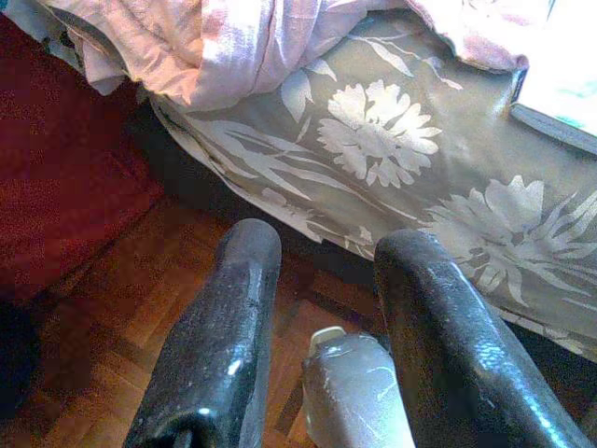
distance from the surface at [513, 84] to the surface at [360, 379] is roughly 9 in
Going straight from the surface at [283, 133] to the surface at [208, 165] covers 6 in.
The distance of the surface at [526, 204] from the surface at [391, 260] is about 9 in.
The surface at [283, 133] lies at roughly 13 in from the camera.
